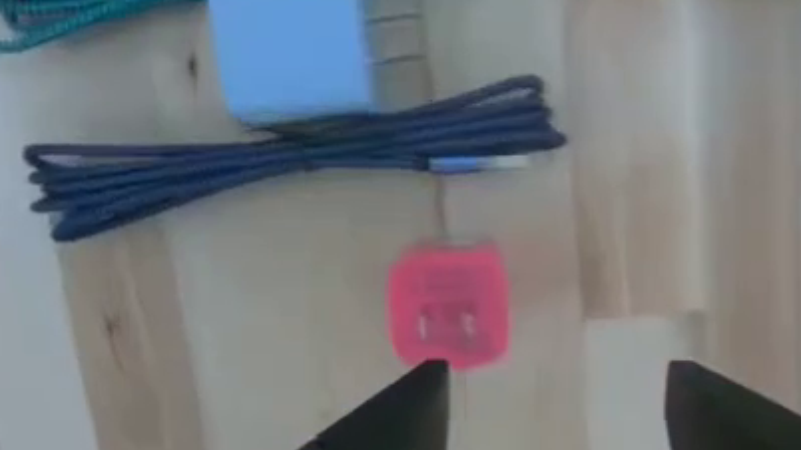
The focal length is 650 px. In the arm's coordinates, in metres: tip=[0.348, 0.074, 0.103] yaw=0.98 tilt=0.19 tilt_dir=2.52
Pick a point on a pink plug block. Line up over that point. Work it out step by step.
Pink plug block: at (447, 301)
Spot straight below the gripper: (526, 269)
Error right in the picture ~ -0.025 m
Error up in the picture ~ -0.002 m
Picture right, in the arm's axes = (cos(yaw), sin(yaw)) = (cos(0.98), sin(0.98)) = (0.557, 0.830)
Picture up, in the arm's axes = (-sin(yaw), cos(yaw)) = (-0.830, 0.557)
Move = error right * picture right + error up * picture up = -0.025 * (0.557, 0.830) + (-0.002) * (-0.830, 0.557) = (-0.012, -0.022) m
Target = tip + move = (0.348, 0.074) + (-0.012, -0.022) = (0.336, 0.052) m
Distance to move = sqrt((-0.012)**2 + (-0.022)**2) = 0.025 m
Lined up already (within 0.02 m)? 0.025 >= 0.02, so no
